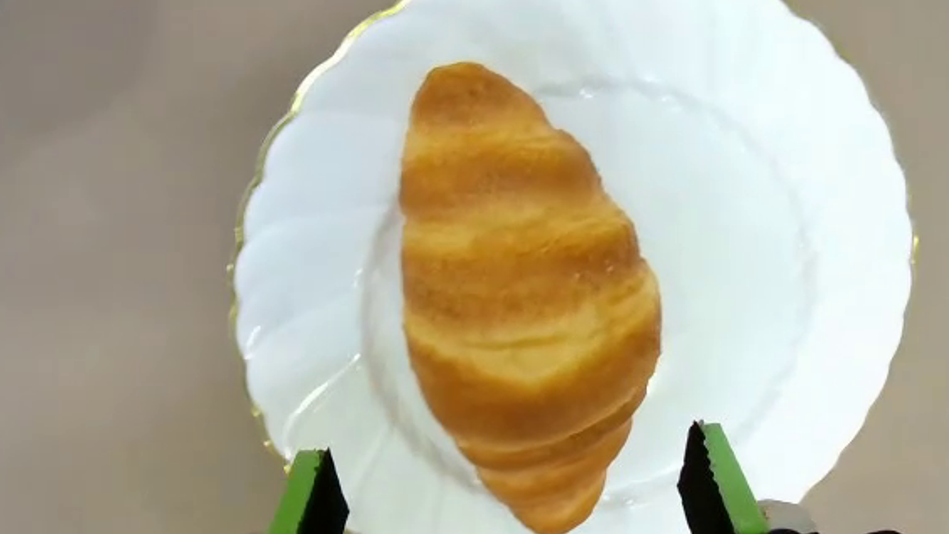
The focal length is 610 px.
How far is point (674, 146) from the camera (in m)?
0.16
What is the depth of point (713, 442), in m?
0.12
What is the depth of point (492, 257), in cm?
13.9
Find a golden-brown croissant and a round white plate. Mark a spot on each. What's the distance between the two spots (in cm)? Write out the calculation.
Golden-brown croissant: at (523, 306), depth ≈ 13.9 cm
Round white plate: at (798, 178), depth ≈ 16.4 cm
Gap across the image ≈ 9.6 cm
Depth gap = 16.4 - 13.9 = 2.5 cm
Straight-line distance = √(gap across the image² + depth gap²) = √(9.6² + 2.5²) = 9.9 cm
